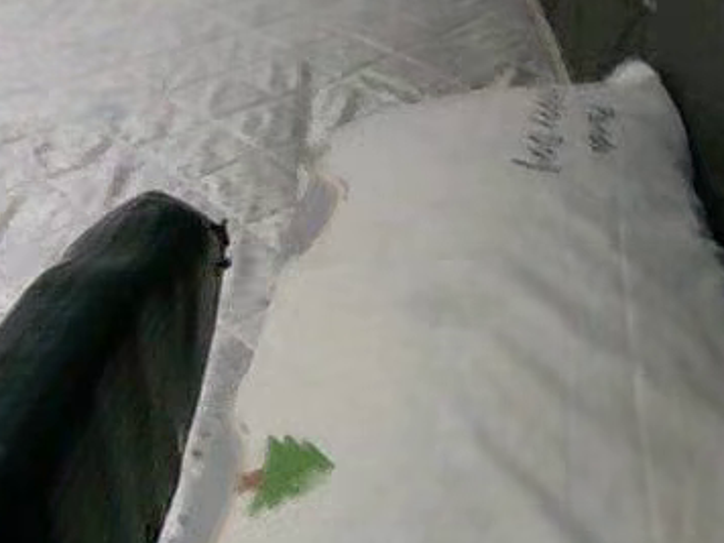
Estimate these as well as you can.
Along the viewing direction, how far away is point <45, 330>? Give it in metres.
0.073
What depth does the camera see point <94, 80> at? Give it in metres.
1.004
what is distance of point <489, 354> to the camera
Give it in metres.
0.412
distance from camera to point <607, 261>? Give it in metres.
0.459
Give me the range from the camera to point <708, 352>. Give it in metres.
0.417
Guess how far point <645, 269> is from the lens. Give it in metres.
0.458
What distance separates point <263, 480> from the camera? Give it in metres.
0.415
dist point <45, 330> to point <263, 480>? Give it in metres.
0.356
